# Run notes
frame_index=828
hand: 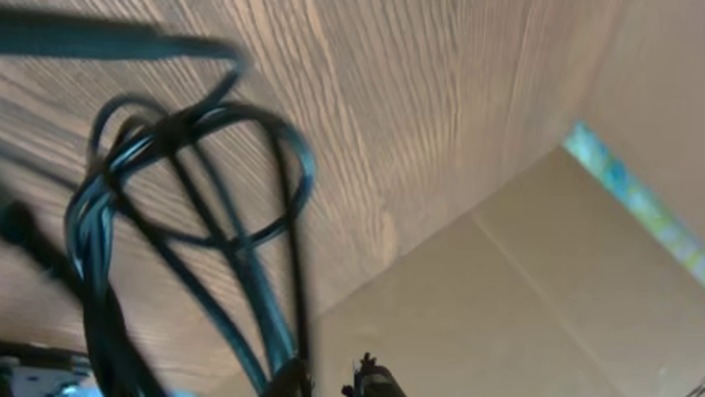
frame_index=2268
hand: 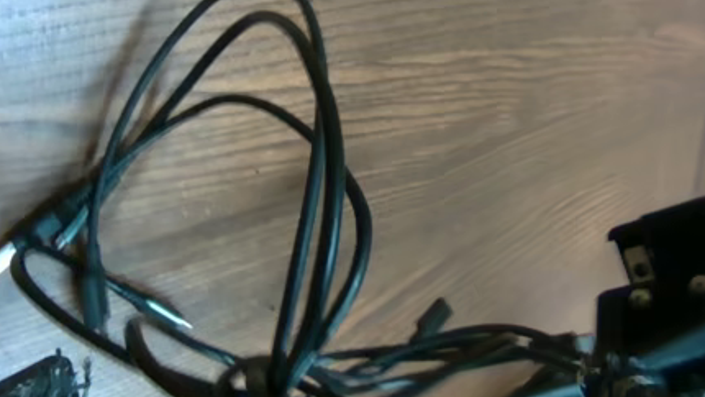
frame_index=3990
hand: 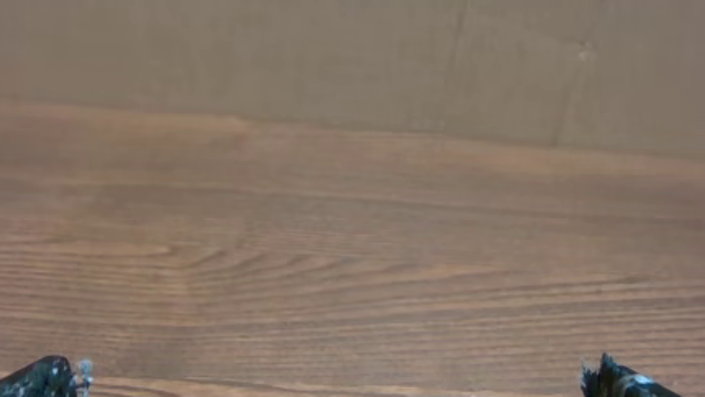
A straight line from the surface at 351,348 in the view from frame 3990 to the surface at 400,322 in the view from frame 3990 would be 0.043 m long.
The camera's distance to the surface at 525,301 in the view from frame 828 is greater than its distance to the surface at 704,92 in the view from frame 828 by 0.258 m.
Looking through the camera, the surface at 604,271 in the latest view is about 0.433 m away.
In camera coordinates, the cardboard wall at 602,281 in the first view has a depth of 0.878 m.
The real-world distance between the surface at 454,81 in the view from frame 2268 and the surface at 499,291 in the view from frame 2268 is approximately 0.221 m.
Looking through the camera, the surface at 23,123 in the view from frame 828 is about 0.299 m away.
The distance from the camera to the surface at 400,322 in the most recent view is 0.352 m.
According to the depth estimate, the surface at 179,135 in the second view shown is 0.262 m from the camera.
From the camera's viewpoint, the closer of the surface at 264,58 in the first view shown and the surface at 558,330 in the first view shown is the surface at 264,58 in the first view shown.
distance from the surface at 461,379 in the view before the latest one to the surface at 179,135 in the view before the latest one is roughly 0.364 m
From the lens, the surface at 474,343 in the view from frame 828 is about 0.879 m away.
